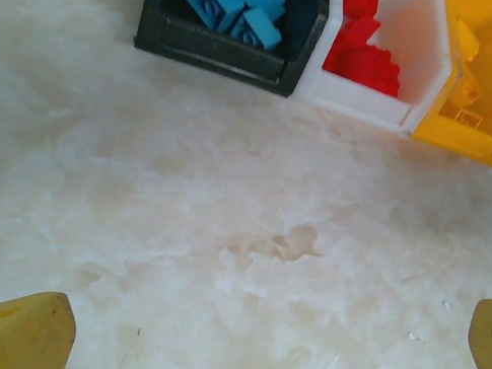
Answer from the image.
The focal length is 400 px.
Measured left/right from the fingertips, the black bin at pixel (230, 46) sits 3.0 centimetres to the left.
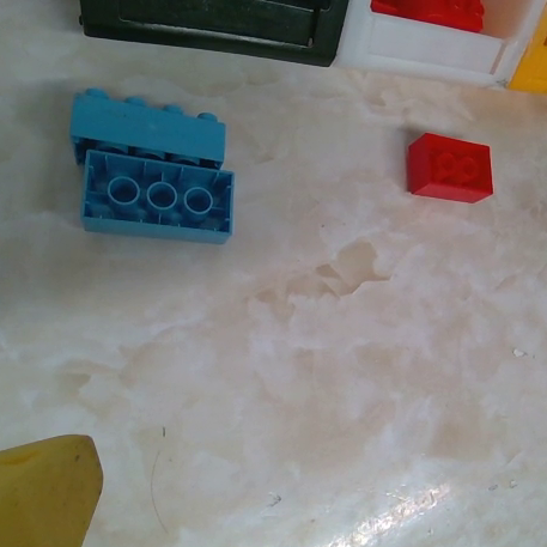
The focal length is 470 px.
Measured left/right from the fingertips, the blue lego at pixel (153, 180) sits 8.4 centimetres to the left.
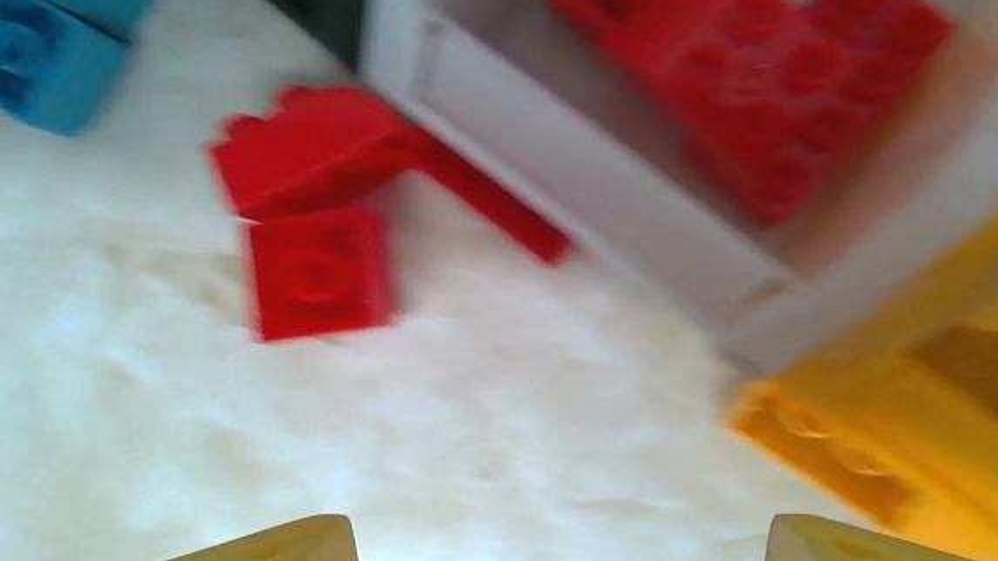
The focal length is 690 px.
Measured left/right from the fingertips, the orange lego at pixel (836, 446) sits 6.6 centimetres to the right.
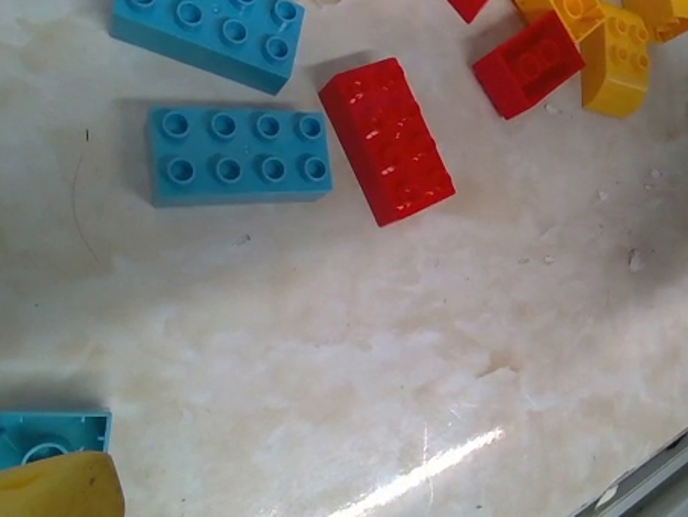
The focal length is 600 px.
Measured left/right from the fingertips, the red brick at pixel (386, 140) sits 1.3 centimetres to the left.
